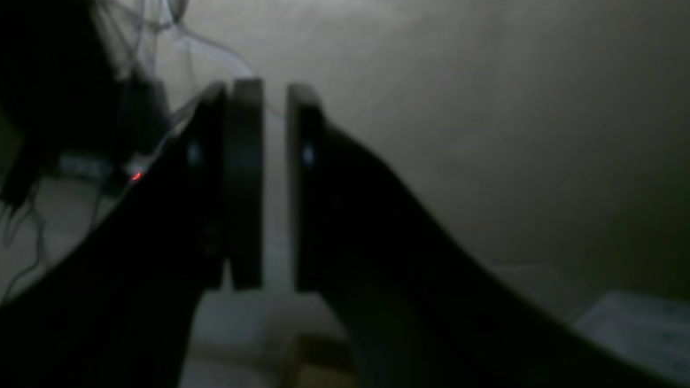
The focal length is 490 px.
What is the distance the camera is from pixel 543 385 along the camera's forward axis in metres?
0.052

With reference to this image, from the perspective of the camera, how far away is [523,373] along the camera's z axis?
0.176 ft

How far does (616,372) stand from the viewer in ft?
0.183

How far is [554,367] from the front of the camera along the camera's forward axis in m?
0.055

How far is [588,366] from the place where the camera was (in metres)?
0.056
